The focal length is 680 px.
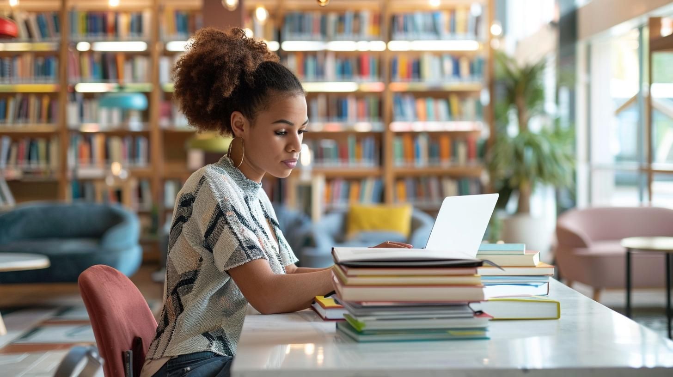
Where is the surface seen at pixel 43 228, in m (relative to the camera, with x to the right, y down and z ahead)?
(-2.47, 0.33, 5.75)

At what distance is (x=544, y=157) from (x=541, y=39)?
1.80m

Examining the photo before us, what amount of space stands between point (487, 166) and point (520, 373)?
6.28 metres

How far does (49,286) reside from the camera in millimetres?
6145

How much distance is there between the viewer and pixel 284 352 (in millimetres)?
1006

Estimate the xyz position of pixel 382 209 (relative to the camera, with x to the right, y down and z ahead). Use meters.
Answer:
(0.41, 0.19, 6.21)

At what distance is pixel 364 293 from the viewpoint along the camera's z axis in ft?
3.35

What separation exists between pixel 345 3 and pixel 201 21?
1.53m

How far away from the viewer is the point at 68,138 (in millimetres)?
7148

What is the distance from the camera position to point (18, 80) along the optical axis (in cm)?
715

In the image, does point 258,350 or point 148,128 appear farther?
point 148,128

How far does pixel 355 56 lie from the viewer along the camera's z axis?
7250 mm

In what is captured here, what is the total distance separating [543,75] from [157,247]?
14.5ft

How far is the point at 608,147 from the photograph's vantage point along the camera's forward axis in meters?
6.73

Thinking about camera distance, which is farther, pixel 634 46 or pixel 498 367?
pixel 634 46

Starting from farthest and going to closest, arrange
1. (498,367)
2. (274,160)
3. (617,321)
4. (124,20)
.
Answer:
(124,20), (274,160), (617,321), (498,367)

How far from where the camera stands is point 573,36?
692cm

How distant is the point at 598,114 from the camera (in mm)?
6824

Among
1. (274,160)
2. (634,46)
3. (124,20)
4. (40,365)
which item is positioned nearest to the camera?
(274,160)

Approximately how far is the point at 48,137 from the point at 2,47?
1.06 metres

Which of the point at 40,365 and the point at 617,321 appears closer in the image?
the point at 617,321

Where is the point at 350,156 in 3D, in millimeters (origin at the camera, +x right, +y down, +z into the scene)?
(148, -331, 7133)

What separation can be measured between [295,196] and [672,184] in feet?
11.2
